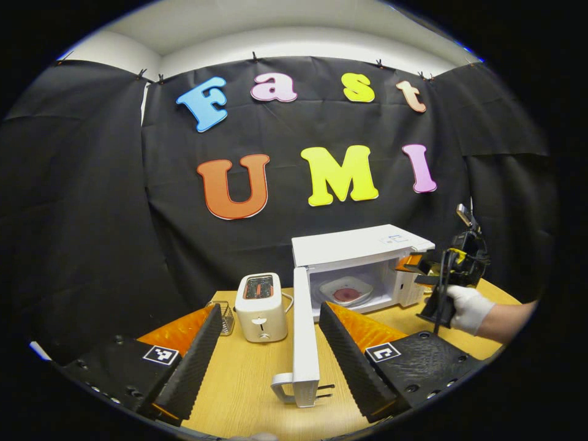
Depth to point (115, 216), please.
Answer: Close to 0.54m.
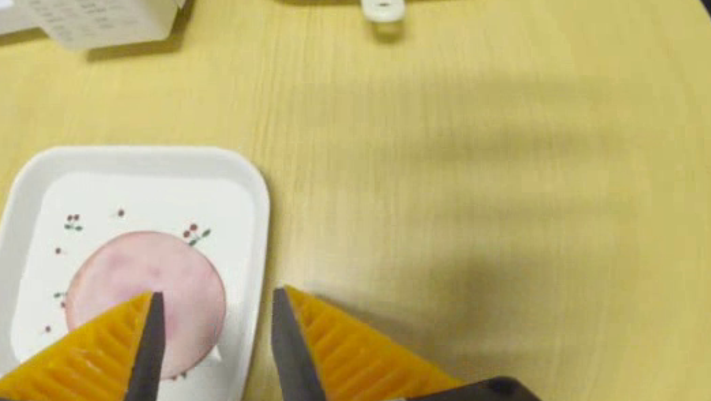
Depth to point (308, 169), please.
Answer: Close to 0.20m.
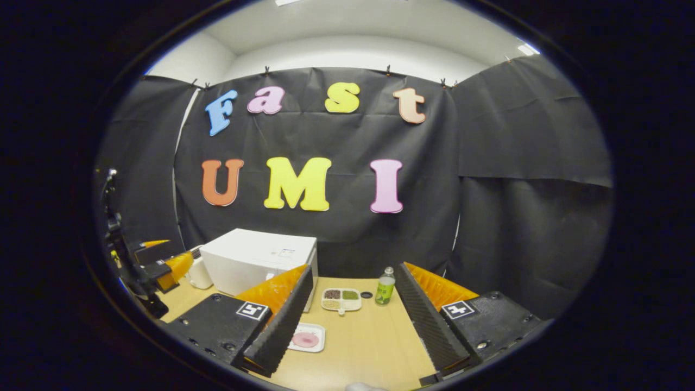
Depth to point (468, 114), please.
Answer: Close to 0.67m.
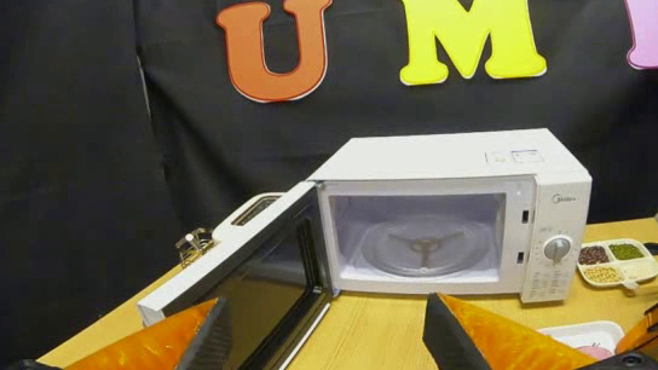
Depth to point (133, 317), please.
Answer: Close to 0.63m.
